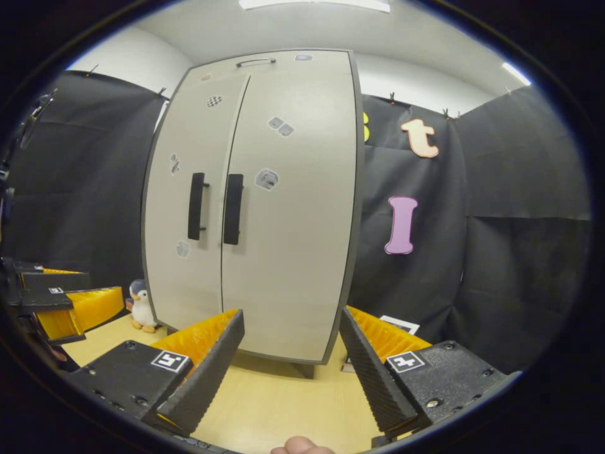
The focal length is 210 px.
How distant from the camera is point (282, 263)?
376 millimetres

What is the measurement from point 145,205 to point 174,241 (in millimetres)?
147

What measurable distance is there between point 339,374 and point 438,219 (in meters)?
0.81

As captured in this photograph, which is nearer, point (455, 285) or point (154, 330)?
point (154, 330)

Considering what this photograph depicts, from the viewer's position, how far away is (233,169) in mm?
366

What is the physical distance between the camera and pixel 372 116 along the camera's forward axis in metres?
0.78

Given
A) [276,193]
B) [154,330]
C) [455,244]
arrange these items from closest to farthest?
[276,193] < [154,330] < [455,244]

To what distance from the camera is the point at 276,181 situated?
0.36 m

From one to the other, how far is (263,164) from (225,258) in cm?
22.4

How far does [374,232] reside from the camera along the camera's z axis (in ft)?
2.75

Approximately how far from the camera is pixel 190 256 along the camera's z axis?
400 millimetres

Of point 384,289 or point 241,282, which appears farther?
point 384,289

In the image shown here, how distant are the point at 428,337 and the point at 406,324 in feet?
1.89

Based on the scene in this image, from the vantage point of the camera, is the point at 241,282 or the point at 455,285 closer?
the point at 241,282

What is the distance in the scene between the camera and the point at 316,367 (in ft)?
1.56

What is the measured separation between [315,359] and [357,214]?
0.40m

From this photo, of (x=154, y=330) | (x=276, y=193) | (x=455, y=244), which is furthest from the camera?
(x=455, y=244)

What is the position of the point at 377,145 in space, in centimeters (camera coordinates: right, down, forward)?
(34.0, -41.0, 79.7)

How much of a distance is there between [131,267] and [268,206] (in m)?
0.88

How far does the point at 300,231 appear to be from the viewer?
1.199 feet

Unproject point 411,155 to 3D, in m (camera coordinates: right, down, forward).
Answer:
(0.501, -0.370, 0.773)

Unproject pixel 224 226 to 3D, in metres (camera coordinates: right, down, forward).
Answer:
(-0.152, -0.001, 0.377)

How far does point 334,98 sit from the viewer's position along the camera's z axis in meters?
0.34
